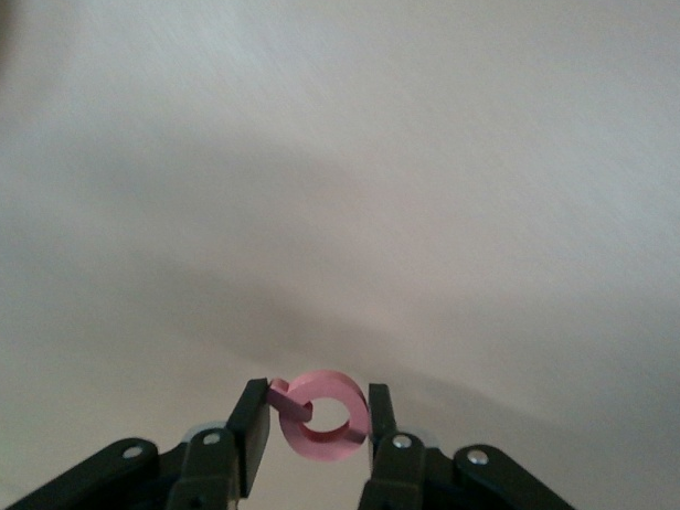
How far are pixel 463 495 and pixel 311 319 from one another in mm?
125

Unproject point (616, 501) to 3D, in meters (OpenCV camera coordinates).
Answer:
(0.135, 0.120, 0.204)

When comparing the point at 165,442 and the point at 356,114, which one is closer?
the point at 356,114

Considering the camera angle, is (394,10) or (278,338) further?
(278,338)

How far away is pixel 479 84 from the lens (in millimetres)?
185

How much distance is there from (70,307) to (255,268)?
0.115 meters

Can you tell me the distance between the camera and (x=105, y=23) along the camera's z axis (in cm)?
21.1

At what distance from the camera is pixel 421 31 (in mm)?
186

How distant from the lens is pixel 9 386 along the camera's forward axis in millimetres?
260

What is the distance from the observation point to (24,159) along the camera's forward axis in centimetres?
23.1

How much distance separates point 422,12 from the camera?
185 mm

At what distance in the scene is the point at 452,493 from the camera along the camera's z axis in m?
0.104

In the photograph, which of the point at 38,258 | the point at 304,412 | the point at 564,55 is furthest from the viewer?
the point at 38,258

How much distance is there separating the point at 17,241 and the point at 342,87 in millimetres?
201

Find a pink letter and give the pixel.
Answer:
(319, 415)

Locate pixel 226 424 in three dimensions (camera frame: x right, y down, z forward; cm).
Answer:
(-3.4, 5.1, 12.8)

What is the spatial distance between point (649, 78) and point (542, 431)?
16.4 cm

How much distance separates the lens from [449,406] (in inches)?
8.34
